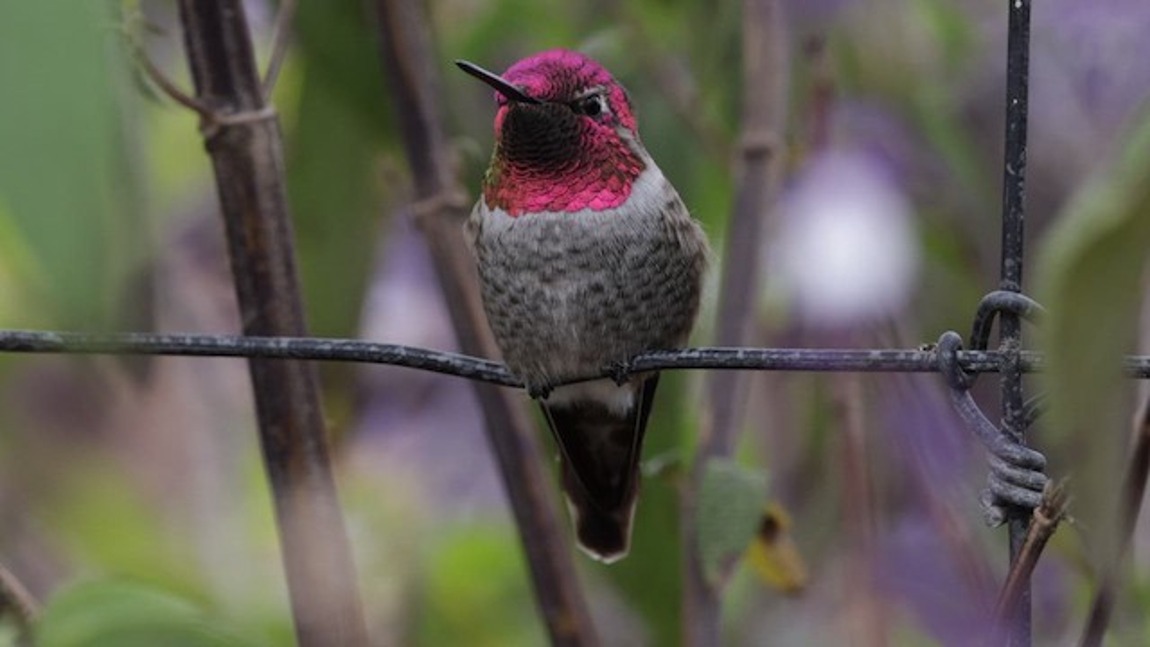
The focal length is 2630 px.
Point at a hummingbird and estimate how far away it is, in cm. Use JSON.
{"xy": [583, 274], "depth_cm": 46.7}
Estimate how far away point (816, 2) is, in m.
0.55
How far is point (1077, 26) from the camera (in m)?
0.57
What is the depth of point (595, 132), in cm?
47.6
